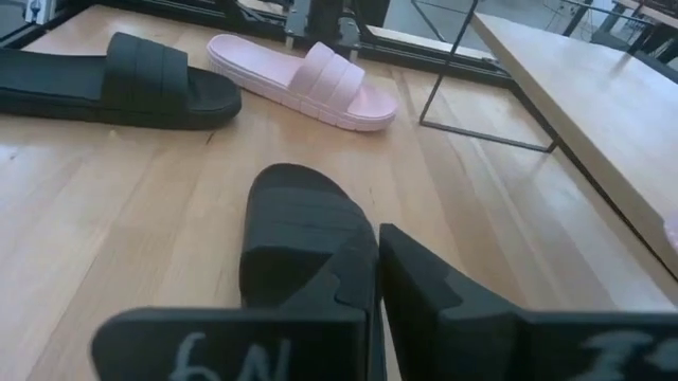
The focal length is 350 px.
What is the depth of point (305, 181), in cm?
26.1
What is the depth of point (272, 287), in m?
0.197
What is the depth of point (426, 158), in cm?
40.9
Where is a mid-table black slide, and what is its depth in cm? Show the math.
Pixel: (132, 88)
Endpoints: (116, 123), (124, 34)
Apparent size = √((124 - 116)² + (123 - 34)²) = 89 px
True size ≈ 8.3 cm
Distance = focal length · true size / apparent size = 350 · 8.3 / 89 = 32.6 cm
